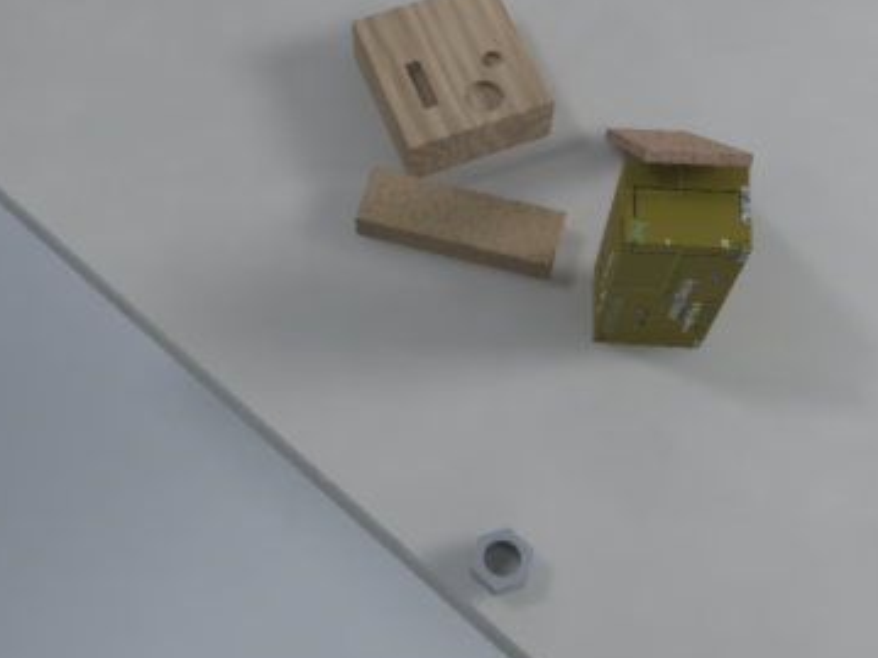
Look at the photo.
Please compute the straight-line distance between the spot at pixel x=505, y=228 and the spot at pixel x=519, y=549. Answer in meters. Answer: 0.166
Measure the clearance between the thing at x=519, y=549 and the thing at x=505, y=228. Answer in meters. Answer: 0.137
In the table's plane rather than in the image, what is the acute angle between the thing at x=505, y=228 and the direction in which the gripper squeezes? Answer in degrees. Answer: 19
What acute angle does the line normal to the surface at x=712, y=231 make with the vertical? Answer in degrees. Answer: 0
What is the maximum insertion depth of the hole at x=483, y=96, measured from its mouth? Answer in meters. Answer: 0.005
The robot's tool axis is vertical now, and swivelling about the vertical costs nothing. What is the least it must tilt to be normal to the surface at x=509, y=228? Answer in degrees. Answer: 0
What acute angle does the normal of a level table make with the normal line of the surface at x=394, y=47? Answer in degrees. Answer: 0
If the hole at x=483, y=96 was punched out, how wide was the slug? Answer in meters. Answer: 0.021
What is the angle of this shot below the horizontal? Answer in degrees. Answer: 63
